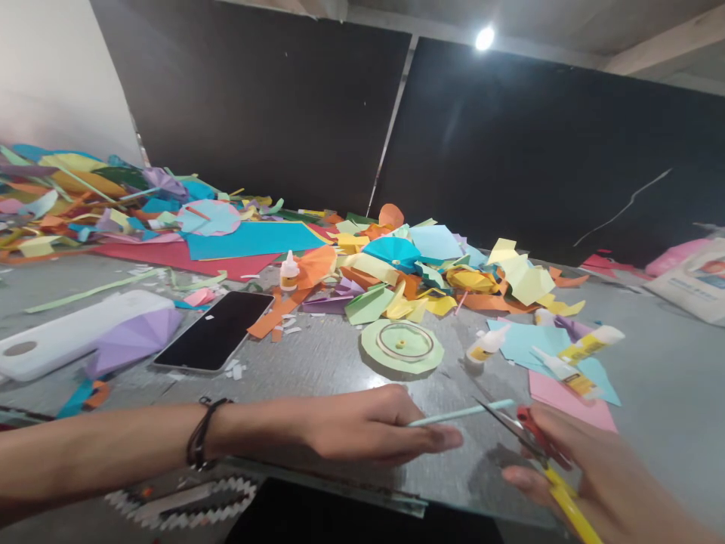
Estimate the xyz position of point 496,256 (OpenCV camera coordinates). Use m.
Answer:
(0.316, -0.050, 0.562)

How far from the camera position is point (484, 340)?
347mm

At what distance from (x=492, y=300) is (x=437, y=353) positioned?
0.228 meters

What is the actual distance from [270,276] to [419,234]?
0.391m

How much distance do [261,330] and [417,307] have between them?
250 mm

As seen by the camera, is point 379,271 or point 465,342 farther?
point 379,271

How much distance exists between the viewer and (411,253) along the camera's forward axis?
0.518 meters

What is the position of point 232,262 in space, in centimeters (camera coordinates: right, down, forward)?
(-27.0, -2.6, 51.9)

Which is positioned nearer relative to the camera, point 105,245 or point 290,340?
point 290,340

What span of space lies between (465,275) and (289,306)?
14.03 inches

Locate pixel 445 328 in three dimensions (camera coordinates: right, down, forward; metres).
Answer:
(0.150, 0.134, 0.434)

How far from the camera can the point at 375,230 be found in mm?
651

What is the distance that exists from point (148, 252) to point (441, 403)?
62.2cm

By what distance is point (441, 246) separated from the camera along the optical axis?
1.992ft

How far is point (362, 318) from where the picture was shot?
412 mm

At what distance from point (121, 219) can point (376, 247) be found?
0.527 metres

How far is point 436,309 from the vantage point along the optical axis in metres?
0.471

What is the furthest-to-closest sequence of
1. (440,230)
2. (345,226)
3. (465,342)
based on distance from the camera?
1. (345,226)
2. (440,230)
3. (465,342)

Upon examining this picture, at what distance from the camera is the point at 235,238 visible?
61.4 cm

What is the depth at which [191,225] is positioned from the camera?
59.1 centimetres

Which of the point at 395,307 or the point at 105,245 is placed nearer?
the point at 395,307

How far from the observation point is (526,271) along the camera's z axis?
0.551 metres

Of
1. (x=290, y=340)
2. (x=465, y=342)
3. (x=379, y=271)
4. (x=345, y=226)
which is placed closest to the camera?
(x=290, y=340)
